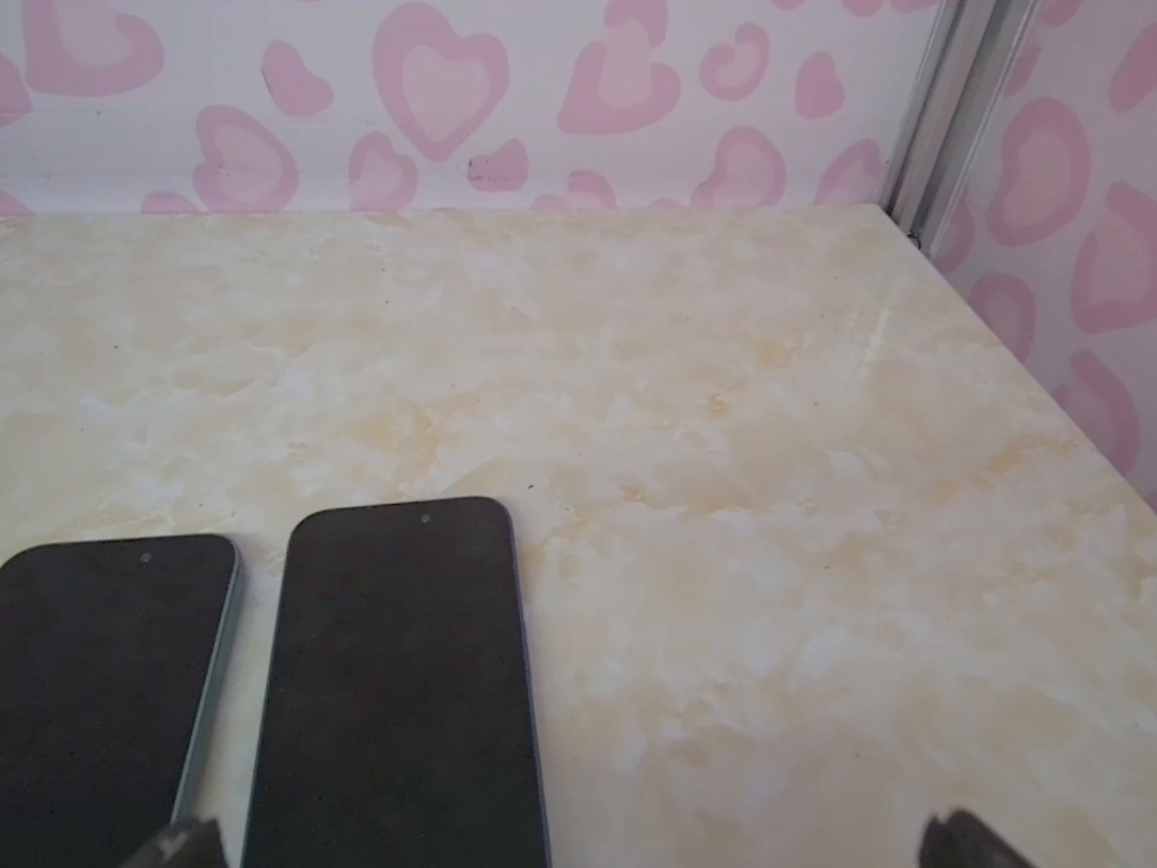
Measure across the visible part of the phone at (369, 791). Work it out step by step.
True size ≈ 7.1 cm
Endpoints: (252, 791), (540, 791)
Size in the image = 540 - 252 = 288 px
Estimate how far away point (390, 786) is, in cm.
17.9
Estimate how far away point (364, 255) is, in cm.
36.8
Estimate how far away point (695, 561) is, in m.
0.244
